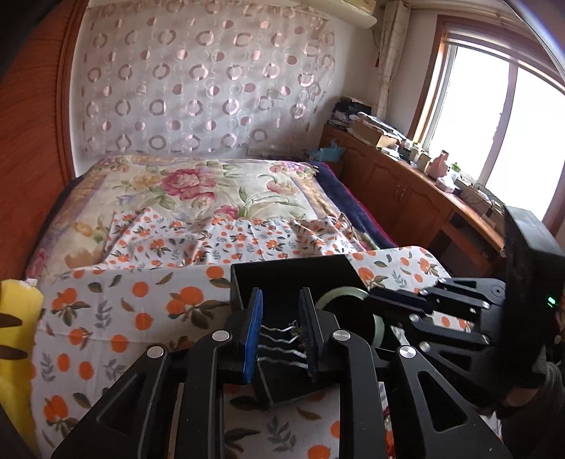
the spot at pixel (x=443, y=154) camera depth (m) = 1.149
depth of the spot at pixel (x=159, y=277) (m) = 0.224
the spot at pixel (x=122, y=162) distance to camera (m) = 0.884
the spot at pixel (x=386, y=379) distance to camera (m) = 0.062
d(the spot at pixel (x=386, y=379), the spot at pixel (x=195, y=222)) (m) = 0.744
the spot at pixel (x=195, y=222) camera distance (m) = 0.714
